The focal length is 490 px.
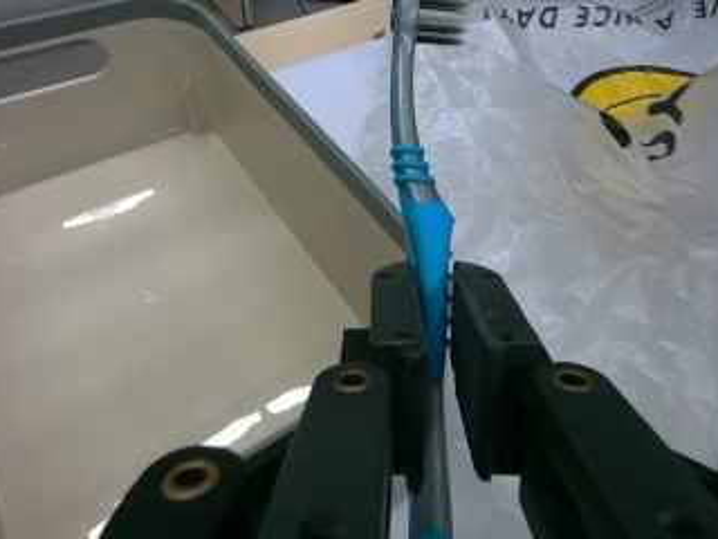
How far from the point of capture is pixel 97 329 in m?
0.257

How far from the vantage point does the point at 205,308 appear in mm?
265

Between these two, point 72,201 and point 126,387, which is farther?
point 72,201

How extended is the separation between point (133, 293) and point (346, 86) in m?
0.227

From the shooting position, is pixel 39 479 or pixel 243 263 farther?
pixel 243 263

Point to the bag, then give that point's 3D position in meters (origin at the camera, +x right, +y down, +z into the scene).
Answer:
(683, 250), at (0.212, -0.013, 0.304)

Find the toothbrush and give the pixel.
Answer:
[427, 239]

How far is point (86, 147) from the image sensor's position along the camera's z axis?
31.8cm

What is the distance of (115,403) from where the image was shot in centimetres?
23.6

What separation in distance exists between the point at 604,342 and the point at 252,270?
20.3cm

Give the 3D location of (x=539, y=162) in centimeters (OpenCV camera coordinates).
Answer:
(13.0, -7.7, 34.1)

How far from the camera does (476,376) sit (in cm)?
7.9

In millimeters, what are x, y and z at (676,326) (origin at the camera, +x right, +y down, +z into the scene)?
(187, 34, 272)

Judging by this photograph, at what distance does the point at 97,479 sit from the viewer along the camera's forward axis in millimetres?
217

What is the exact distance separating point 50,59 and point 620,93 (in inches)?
14.04

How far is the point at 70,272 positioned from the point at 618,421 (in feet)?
0.947

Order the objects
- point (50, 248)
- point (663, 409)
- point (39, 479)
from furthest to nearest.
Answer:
point (50, 248) > point (663, 409) > point (39, 479)

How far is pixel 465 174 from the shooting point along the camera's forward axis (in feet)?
1.093

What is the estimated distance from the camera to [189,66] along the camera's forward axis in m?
0.309
